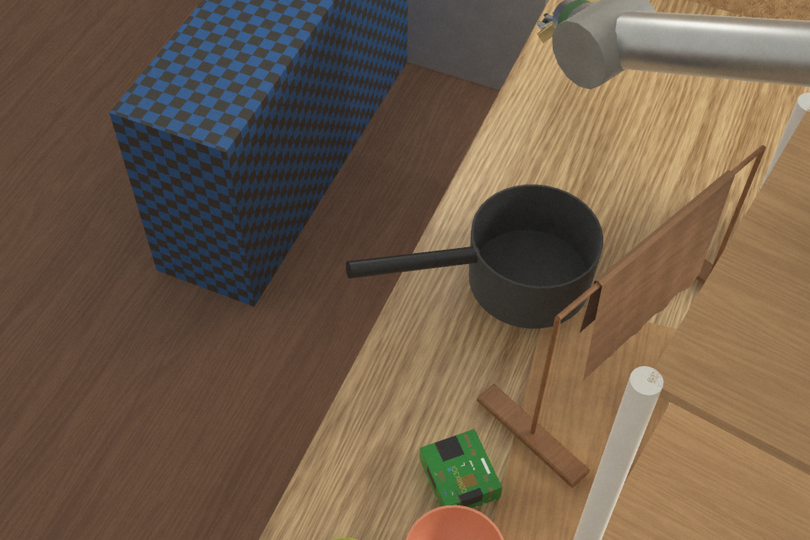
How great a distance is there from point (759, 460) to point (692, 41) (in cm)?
56.9

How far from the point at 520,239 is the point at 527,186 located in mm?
93

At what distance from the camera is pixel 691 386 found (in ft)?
2.123

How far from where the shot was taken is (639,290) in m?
1.224

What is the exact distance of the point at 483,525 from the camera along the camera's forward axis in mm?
1218

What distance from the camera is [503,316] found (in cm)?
140.3

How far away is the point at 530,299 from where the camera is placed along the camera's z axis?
135.0 centimetres

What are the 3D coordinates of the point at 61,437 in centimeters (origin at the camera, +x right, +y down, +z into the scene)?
(-65.9, 32.1, 205.8)

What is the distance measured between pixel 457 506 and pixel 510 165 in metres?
0.562

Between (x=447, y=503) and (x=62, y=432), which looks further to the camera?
(x=62, y=432)

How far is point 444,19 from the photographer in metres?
2.520

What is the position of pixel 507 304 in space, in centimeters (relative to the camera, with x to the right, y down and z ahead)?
(13.1, 4.4, 137.5)

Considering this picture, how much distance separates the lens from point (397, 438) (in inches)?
51.70

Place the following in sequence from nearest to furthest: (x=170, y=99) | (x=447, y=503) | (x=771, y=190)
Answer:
1. (x=771, y=190)
2. (x=447, y=503)
3. (x=170, y=99)

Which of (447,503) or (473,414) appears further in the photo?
(473,414)

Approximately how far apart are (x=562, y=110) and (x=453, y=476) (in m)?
0.653

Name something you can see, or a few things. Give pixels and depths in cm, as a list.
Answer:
- pot (521, 251): 147.6 cm

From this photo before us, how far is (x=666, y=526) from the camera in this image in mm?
915
